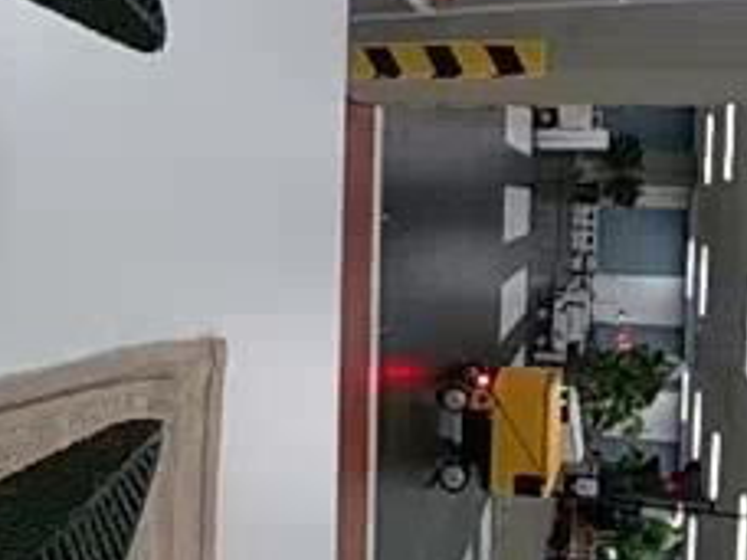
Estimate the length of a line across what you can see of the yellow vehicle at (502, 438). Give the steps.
Real size ≈ 75.3 cm
Endpoints: (500, 492), (506, 367)
Apparent size = √((506 - 500)² + (492 - 367)²) = 125 px
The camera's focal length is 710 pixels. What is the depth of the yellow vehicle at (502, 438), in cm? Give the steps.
Depth = focal length × real size / apparent size = 710 × 75.3 / 125 = 427.7 cm
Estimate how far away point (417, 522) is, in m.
4.17
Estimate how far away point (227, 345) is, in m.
0.39
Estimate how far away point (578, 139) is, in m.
9.25
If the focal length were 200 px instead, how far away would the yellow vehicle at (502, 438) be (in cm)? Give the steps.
Depth = focal length × real size / apparent size = 200 × 75.3 / 125 = 120.5 cm
